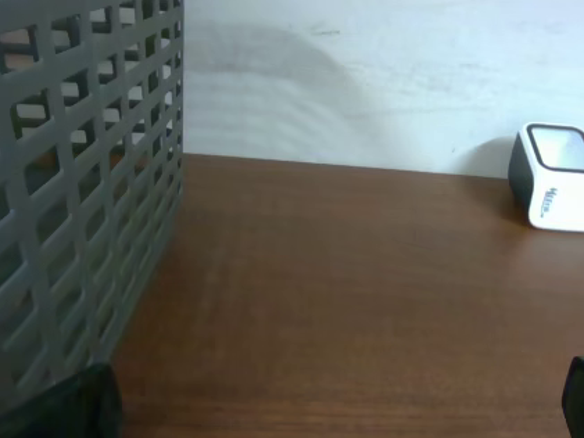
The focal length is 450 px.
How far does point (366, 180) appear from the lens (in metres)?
0.589

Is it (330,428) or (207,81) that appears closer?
(330,428)

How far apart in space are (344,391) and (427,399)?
0.184 ft

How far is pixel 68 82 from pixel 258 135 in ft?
1.366

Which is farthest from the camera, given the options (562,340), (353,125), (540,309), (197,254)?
(353,125)

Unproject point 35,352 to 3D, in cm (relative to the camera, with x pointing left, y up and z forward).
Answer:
(10.7, -5.7, 20.1)

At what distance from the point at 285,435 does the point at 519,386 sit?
0.548ft

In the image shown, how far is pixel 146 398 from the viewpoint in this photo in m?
0.299

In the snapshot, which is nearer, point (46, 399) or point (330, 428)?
point (46, 399)

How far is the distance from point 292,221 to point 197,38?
272mm

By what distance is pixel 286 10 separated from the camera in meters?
0.552

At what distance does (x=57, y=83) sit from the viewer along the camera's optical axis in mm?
199

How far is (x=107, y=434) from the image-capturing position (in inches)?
3.82

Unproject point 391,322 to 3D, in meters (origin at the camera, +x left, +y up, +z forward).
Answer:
(-0.081, -0.084, 0.357)

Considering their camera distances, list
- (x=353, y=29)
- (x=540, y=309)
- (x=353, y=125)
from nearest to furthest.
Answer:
(x=540, y=309), (x=353, y=29), (x=353, y=125)

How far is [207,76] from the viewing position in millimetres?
607

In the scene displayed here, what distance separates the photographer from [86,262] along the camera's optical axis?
0.784 ft

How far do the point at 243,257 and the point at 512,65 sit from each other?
1.333 feet

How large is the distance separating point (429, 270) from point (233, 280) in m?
0.182

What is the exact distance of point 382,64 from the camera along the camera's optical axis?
0.563 metres

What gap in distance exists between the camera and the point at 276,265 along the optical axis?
42.4 cm

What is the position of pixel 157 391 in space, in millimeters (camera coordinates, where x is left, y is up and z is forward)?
(87, -113, 303)

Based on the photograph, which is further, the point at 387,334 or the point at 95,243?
the point at 387,334
